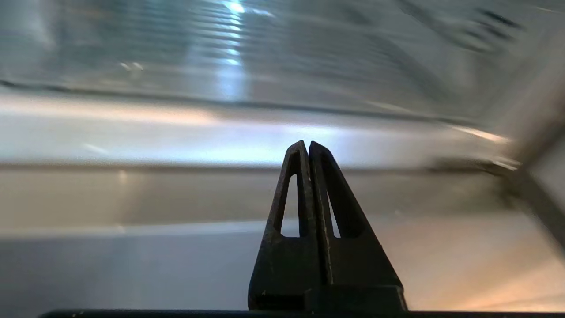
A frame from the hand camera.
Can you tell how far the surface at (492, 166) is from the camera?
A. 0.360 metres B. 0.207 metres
A
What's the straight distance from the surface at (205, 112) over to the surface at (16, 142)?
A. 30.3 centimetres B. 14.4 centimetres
B
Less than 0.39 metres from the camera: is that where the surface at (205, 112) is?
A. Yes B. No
A
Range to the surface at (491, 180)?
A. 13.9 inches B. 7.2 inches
A
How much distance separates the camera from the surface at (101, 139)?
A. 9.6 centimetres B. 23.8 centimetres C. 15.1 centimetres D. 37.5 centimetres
B
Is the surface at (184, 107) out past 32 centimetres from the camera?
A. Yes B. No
B
